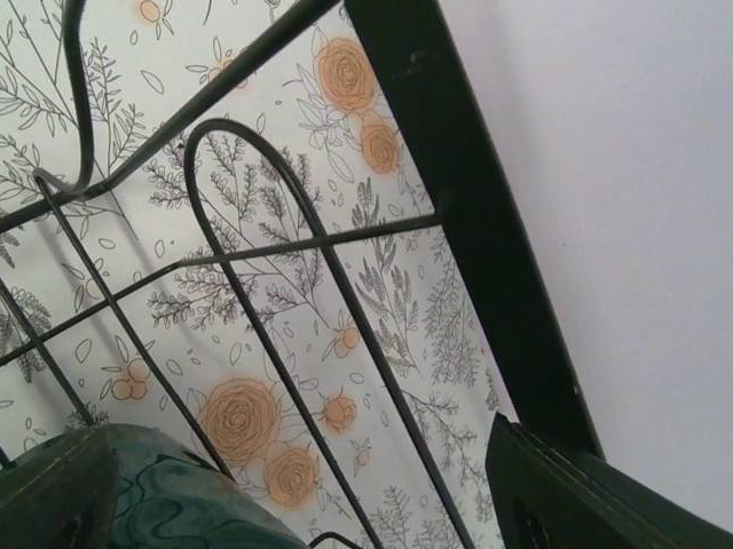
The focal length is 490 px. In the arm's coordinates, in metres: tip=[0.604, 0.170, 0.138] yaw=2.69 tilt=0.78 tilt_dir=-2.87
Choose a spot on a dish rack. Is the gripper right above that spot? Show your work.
Dish rack: pixel (412, 56)
Where the gripper would land: (134, 374)
Gap right in the picture ≈ -0.003 m
Gap up in the picture ≈ 0.065 m
Picture right, in the arm's axes = (cos(yaw), sin(yaw)) = (cos(2.69), sin(2.69)) = (-0.900, 0.436)
Picture up, in the arm's axes = (-sin(yaw), cos(yaw)) = (-0.436, -0.900)
Move = gap right × picture right + gap up × picture up = -0.003 × (-0.900, 0.436) + 0.065 × (-0.436, -0.900) = (-0.026, -0.060) m
Target = tip + move = (0.604, 0.170) + (-0.026, -0.060) = (0.578, 0.110) m
Length of the move = √((-0.026)² + (-0.060)²) = 0.065 m
Lined up (within 0.02 m)? 0.065 ≥ 0.02, so no
